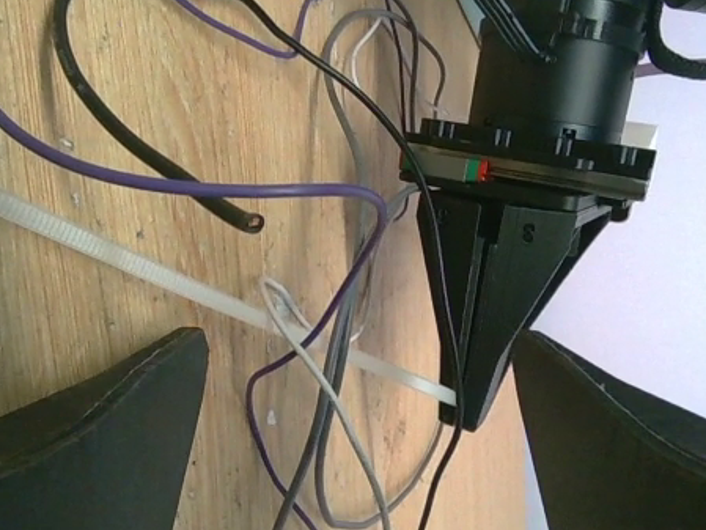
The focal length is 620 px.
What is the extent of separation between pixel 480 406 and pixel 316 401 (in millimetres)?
61

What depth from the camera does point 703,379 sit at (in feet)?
1.942

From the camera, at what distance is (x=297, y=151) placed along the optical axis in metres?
0.216

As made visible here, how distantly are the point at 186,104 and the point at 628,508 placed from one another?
136 millimetres

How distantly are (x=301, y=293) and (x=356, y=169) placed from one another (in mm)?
69

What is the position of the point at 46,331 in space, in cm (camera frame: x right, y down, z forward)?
(-6.0, 1.3, 12.3)

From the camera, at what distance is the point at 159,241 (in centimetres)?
15.2

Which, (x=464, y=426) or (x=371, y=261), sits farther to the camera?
(x=371, y=261)

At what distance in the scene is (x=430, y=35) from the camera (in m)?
0.361

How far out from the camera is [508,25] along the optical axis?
196 millimetres

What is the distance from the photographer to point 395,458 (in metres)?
0.304

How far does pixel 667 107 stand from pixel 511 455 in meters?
0.363

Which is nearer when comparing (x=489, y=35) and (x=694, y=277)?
(x=489, y=35)

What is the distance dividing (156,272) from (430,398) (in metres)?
0.237

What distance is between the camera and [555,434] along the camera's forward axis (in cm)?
11.8

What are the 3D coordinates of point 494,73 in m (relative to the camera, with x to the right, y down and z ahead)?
(0.050, -0.068, 0.218)

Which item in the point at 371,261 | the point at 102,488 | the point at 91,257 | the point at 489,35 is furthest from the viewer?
the point at 371,261

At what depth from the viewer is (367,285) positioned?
0.893ft

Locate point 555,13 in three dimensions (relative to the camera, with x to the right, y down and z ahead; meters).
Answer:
(0.067, -0.083, 0.200)

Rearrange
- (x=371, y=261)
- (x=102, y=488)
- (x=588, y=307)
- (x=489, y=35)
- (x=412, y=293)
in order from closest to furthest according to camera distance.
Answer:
1. (x=102, y=488)
2. (x=489, y=35)
3. (x=371, y=261)
4. (x=412, y=293)
5. (x=588, y=307)

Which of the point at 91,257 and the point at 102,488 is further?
the point at 91,257

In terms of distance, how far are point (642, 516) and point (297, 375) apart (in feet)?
0.493

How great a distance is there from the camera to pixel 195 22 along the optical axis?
0.166 m
